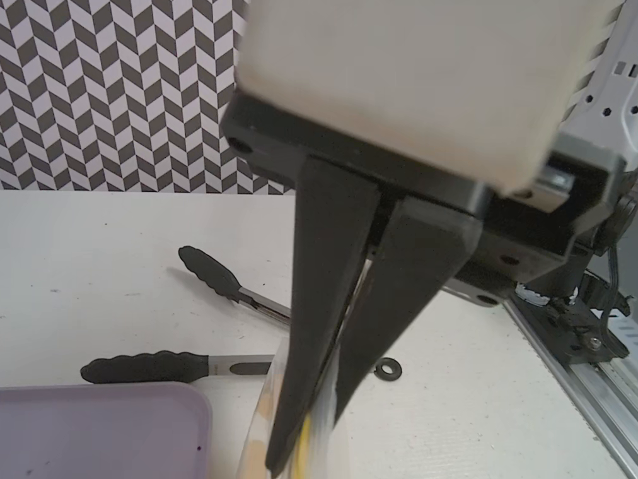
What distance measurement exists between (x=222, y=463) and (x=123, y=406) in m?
0.09

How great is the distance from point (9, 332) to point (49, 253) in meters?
0.12

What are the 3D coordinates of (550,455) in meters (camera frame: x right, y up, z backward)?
(0.168, -0.149, -0.311)

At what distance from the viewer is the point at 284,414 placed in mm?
117

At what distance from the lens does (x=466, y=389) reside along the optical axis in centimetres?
35.4

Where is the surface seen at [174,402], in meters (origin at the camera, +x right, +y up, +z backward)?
(-0.109, -0.117, -0.301)

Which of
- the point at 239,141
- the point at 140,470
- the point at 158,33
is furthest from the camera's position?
the point at 158,33

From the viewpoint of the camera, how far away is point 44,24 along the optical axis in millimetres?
542

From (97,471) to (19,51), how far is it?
0.54 metres

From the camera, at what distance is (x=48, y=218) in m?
0.51

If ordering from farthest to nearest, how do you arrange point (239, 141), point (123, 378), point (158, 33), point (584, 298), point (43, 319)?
point (158, 33), point (584, 298), point (43, 319), point (123, 378), point (239, 141)

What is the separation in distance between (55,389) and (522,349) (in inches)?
15.78

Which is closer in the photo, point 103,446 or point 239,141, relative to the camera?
point 239,141

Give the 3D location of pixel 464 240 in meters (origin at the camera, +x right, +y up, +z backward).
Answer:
(0.033, -0.001, -0.102)

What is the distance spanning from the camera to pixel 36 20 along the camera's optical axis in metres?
0.54

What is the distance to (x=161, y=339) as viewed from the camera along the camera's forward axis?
0.35m

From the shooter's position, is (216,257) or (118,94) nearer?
(216,257)

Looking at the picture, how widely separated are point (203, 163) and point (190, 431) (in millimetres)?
456

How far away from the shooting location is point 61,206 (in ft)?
1.76

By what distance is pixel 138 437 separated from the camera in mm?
276

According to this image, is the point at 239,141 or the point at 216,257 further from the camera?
the point at 216,257

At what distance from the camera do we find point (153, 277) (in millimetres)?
424

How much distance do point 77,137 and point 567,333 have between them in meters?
0.66
